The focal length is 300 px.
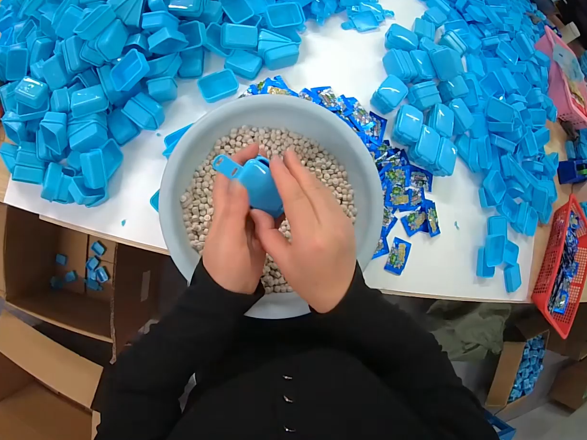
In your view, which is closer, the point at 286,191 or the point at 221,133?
the point at 286,191

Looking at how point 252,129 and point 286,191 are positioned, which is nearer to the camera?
point 286,191

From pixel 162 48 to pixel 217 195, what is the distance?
26.0 cm

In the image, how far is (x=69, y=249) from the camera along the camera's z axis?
951 mm

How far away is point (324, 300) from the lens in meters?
0.27

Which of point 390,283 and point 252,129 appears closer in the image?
point 252,129

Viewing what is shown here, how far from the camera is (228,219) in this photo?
242 millimetres

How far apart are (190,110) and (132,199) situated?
0.546 feet

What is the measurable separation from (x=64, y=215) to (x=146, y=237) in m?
0.15

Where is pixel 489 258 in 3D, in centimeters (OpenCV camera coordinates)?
(36.6, 7.5, 45.6)

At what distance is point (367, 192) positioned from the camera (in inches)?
14.23

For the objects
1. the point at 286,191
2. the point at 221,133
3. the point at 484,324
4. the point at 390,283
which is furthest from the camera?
the point at 484,324

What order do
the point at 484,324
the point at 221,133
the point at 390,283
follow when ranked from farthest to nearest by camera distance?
the point at 484,324
the point at 390,283
the point at 221,133

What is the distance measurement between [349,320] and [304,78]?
1.191 ft

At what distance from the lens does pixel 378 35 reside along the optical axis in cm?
47.0

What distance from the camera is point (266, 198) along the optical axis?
0.884ft

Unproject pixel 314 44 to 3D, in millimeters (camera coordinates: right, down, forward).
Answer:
(46, -299, 443)

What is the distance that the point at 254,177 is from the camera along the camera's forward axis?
0.26 metres

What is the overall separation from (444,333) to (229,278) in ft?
3.45

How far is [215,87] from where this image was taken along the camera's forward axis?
0.41 metres

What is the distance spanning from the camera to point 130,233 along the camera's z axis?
380mm

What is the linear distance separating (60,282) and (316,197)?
119.8cm

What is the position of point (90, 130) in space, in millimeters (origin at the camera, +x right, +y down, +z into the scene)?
(-274, -122, 320)
